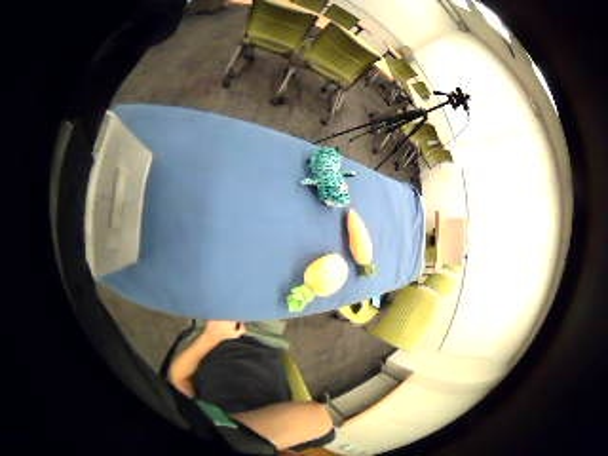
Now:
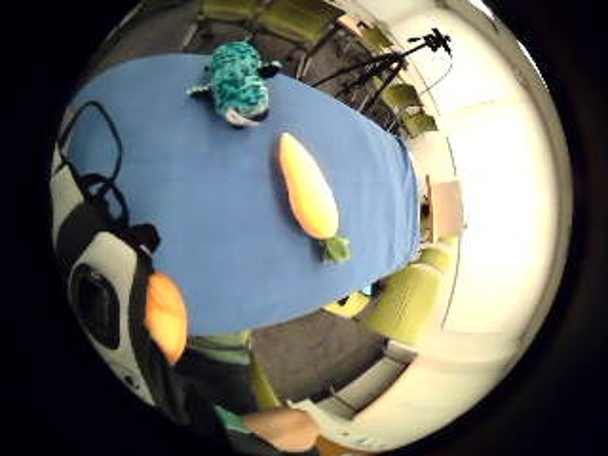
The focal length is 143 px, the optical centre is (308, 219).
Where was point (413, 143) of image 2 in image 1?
[430, 173]
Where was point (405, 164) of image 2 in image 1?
[416, 209]
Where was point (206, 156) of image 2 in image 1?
[315, 222]
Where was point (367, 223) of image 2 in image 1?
[384, 255]
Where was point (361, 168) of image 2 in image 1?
[385, 220]
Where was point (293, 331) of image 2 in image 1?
[305, 335]
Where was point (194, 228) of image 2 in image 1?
[308, 259]
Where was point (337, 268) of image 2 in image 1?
[367, 280]
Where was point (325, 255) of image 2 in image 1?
[362, 273]
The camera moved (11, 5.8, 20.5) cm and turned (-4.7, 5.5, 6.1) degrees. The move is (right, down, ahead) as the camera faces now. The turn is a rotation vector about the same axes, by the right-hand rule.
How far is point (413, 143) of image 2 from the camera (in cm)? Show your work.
In image 1: (430, 173)
Lens distortion: too large to triangulate
Depth ≈ 187.2 cm
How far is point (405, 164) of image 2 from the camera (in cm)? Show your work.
In image 1: (416, 209)
Lens distortion: too large to triangulate
Depth ≈ 48.0 cm
